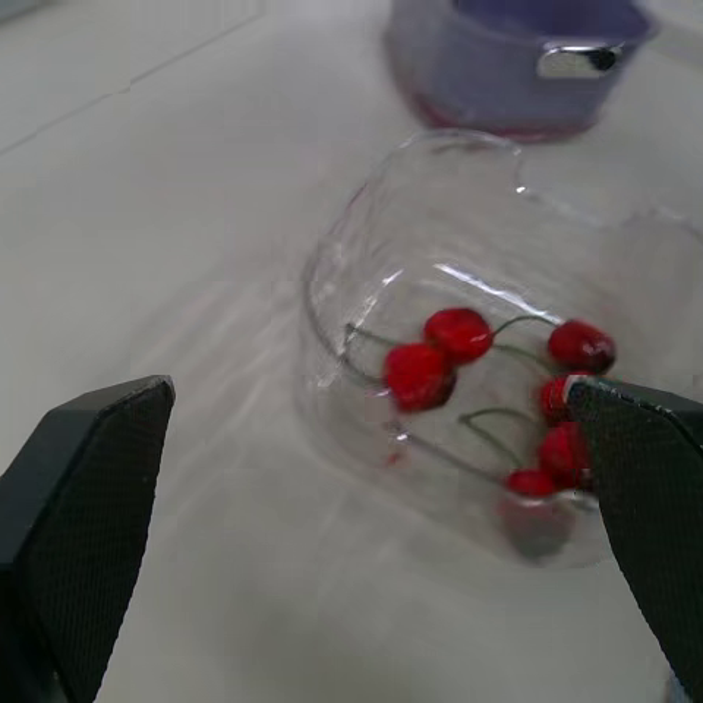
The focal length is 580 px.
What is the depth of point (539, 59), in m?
0.329
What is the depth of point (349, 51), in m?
0.418
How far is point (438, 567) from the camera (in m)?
0.212
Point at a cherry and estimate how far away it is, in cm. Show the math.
Pixel: (416, 369)
Endpoints: (384, 377), (454, 377)
Span in the image = 454 - 384 = 70 px
Actual span ≈ 3.2 cm
Distance from the camera = focal length * actual span / span in the image = 580 * 3.2 / 70 = 26.5 cm
